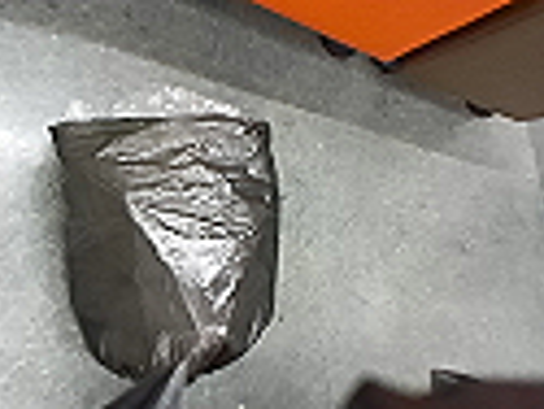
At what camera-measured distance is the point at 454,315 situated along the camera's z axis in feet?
3.676

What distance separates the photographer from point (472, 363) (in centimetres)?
114.1

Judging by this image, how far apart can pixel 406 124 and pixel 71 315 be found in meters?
0.951

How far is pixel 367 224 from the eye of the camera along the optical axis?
96.0 centimetres

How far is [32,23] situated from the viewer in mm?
578

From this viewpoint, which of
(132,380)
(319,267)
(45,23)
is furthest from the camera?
(319,267)

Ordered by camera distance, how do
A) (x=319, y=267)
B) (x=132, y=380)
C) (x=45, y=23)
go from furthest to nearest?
(x=319, y=267), (x=45, y=23), (x=132, y=380)

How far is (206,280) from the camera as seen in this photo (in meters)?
0.448

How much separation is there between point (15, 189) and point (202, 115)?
0.297 meters

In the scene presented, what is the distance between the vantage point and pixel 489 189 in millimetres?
1338

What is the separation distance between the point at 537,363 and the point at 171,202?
143.9 cm

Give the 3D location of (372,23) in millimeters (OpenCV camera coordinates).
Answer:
(190, -346, 774)

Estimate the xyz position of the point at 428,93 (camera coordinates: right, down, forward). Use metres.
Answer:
(0.460, -0.329, 1.210)

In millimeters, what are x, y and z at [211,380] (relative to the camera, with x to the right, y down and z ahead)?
(-106, 305, 675)

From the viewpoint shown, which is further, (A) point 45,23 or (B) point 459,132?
(B) point 459,132

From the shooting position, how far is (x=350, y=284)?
90.0 centimetres

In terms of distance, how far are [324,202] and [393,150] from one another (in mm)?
301

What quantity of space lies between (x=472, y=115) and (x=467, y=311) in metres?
0.632

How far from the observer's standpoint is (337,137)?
94.0 cm

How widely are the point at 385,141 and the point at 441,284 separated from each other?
41.8cm

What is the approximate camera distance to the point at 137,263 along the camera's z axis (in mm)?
432

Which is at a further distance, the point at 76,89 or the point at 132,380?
the point at 76,89

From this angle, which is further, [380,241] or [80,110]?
[380,241]
